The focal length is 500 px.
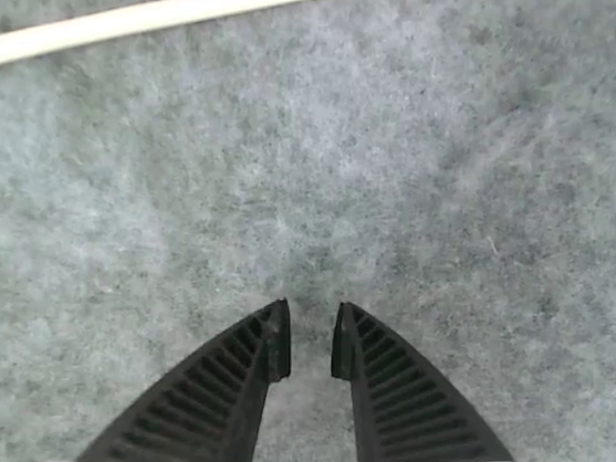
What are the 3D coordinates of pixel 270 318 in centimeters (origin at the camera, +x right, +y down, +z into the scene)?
(-0.9, 2.0, 11.6)

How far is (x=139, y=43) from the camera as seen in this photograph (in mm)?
125

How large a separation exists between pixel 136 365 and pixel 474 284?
0.093 meters

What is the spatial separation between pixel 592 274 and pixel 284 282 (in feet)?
0.288

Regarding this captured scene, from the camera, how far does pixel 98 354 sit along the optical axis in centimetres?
12.9

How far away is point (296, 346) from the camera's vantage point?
133 millimetres

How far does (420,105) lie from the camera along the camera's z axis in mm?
133

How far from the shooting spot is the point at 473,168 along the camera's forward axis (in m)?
0.134

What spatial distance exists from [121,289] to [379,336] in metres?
0.066

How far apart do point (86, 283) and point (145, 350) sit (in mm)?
22

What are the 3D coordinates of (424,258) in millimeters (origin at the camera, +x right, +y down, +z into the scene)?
(32, 7, 135)

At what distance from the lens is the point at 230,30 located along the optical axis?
127mm

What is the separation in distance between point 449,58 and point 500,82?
15mm

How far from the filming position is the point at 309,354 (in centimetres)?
13.3

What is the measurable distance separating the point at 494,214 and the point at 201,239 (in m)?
0.079

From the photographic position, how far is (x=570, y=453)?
0.145 metres

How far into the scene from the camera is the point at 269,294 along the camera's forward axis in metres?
0.132

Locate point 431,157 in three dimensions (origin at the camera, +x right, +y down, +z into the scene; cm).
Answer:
(3.3, -2.0, 13.4)
